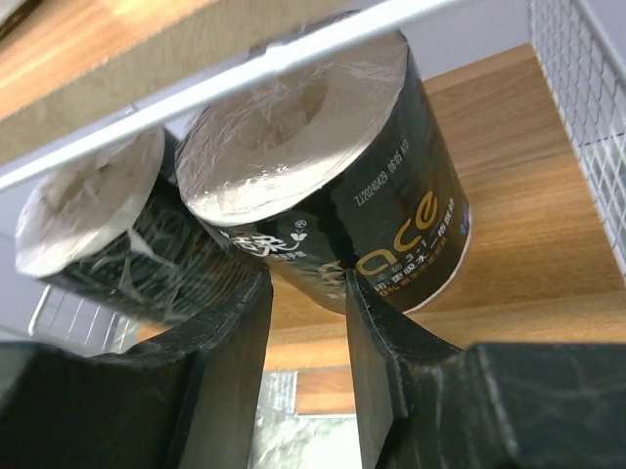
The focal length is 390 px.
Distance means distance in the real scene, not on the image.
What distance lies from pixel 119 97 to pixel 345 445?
43.1 centimetres

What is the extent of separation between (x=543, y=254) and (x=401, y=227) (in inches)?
3.19

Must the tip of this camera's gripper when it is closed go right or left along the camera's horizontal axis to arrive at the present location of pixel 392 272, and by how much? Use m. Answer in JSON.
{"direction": "right", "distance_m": 0.033}

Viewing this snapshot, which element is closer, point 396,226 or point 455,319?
point 396,226

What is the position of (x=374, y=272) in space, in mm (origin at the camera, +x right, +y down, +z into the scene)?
(20, 15, 147)

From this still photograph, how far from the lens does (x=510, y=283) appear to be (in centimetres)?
17.2

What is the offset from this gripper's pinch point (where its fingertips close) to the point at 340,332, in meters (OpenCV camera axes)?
(0.016, 0.034, 0.051)

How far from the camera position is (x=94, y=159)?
190mm

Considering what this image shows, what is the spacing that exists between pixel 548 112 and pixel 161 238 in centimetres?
21.1

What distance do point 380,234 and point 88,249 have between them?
0.414 ft

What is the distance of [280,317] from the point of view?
22.3cm

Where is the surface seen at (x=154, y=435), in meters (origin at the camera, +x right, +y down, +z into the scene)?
(-0.025, 0.030, 0.057)

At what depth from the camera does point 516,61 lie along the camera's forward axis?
9.16 inches

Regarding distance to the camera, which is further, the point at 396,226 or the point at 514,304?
the point at 514,304

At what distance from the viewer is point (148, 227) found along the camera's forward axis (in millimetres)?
176

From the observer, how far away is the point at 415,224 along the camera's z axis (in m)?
0.138

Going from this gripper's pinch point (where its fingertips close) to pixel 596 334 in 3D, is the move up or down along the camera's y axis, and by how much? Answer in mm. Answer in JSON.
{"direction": "down", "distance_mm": 21}

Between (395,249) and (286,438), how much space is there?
0.388 meters

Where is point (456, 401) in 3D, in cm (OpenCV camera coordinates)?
(1.3, 1.6, 3.6)

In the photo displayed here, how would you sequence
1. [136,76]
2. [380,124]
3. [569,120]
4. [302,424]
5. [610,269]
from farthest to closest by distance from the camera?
1. [302,424]
2. [569,120]
3. [610,269]
4. [380,124]
5. [136,76]

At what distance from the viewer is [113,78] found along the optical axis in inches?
2.53

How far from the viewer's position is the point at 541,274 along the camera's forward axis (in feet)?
0.549

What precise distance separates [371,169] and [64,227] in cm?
15.0

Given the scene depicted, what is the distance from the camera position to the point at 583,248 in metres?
0.164

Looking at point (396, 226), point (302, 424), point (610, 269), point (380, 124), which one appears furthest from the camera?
point (302, 424)

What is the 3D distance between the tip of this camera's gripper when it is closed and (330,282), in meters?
0.010

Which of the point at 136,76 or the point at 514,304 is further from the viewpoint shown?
the point at 514,304
